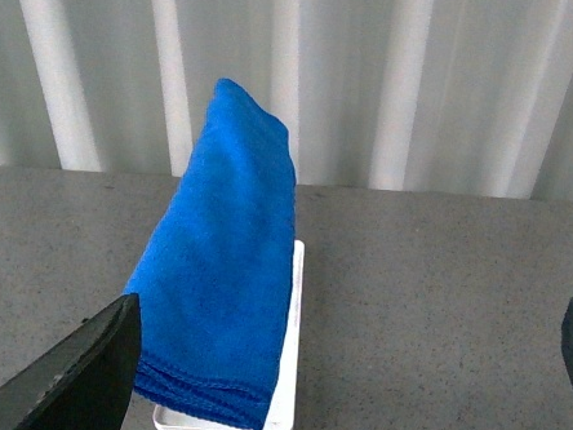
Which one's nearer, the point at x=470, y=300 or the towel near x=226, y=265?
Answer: towel near x=226, y=265
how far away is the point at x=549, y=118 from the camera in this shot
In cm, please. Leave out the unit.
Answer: 64.4
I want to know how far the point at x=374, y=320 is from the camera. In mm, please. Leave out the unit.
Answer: 496
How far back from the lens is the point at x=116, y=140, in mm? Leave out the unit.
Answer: 722
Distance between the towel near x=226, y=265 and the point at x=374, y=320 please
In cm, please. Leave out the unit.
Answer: 23.4
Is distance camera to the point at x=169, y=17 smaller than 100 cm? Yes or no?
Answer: yes
